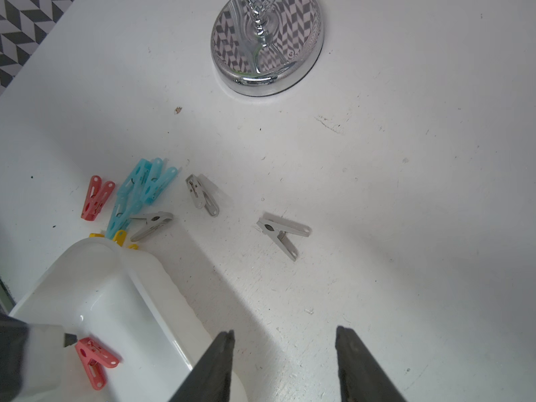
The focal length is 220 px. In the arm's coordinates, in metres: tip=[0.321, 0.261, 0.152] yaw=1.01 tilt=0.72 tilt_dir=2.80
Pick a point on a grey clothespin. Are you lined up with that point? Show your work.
Grey clothespin: pixel (157, 219)
Going straight down, the gripper lands at: (295, 295)
Gap right in the picture ≈ -0.161 m
Gap up in the picture ≈ 0.074 m
Picture right, in the arm's axes = (cos(yaw), sin(yaw)) = (cos(1.01), sin(1.01)) = (0.532, 0.847)
Picture up, in the arm's axes = (-sin(yaw), cos(yaw)) = (-0.847, 0.532)
Move = gap right * picture right + gap up * picture up = -0.161 * (0.532, 0.847) + 0.074 * (-0.847, 0.532) = (-0.148, -0.097) m
Target = tip + move = (0.321, 0.261) + (-0.148, -0.097) = (0.173, 0.164) m
Distance to move = sqrt((-0.148)^2 + (-0.097)^2) = 0.177 m
Lined up (within 0.02 m)? 0.177 >= 0.02, so no
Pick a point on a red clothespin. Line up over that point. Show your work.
Red clothespin: pixel (96, 196)
Going straight down, the gripper lands at: (295, 295)
Gap right in the picture ≈ -0.253 m
Gap up in the picture ≈ 0.106 m
Picture right, in the arm's axes = (cos(yaw), sin(yaw)) = (cos(1.01), sin(1.01)) = (0.532, 0.847)
Picture up, in the arm's axes = (-sin(yaw), cos(yaw)) = (-0.847, 0.532)
Move = gap right * picture right + gap up * picture up = -0.253 * (0.532, 0.847) + 0.106 * (-0.847, 0.532) = (-0.224, -0.158) m
Target = tip + move = (0.321, 0.261) + (-0.224, -0.158) = (0.097, 0.103) m
Distance to move = sqrt((-0.224)^2 + (-0.158)^2) = 0.274 m
Already lined up (within 0.02 m)? 0.274 >= 0.02, so no
